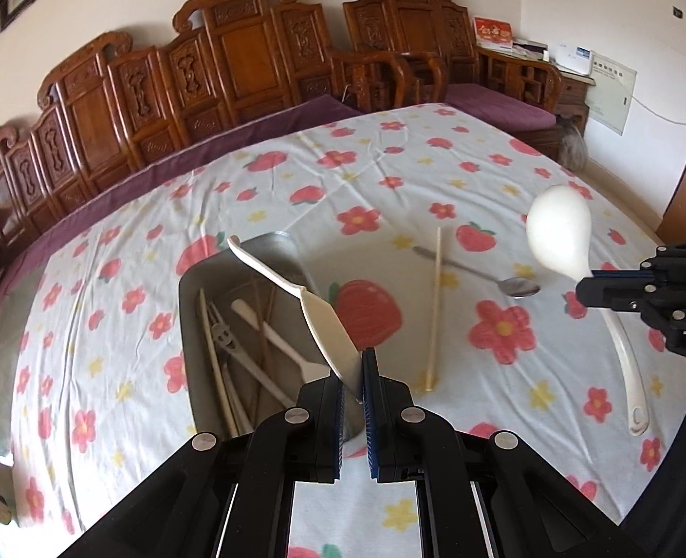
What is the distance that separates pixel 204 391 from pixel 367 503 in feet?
0.498

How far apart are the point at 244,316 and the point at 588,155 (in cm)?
203.5

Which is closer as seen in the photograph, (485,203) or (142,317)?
(142,317)

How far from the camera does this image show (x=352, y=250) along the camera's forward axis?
337mm

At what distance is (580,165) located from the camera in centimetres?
127.8

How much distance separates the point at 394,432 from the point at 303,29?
1.380 metres

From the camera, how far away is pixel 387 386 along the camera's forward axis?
9.5cm

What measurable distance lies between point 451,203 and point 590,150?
1734 millimetres

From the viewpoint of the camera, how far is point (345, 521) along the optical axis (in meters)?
0.163

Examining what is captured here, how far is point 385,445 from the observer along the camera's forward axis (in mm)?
72

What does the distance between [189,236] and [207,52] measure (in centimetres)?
99.5

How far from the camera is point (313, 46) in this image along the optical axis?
3.186ft

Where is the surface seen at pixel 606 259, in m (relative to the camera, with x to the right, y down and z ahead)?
(0.347, -0.027, 0.281)

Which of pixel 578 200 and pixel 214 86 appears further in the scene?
pixel 214 86

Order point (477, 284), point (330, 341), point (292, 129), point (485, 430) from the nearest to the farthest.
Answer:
point (330, 341), point (485, 430), point (477, 284), point (292, 129)

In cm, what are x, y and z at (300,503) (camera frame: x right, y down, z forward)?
(-3.4, 16.6, 17.5)

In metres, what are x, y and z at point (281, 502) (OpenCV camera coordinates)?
(-0.014, 0.049, 0.051)

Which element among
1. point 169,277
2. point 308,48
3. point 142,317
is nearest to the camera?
point 142,317

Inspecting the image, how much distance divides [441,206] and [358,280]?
0.538 feet

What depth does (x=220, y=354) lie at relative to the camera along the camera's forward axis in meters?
0.253

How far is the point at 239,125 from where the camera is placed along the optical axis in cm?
106.2

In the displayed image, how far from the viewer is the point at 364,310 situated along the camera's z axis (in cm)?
28.2
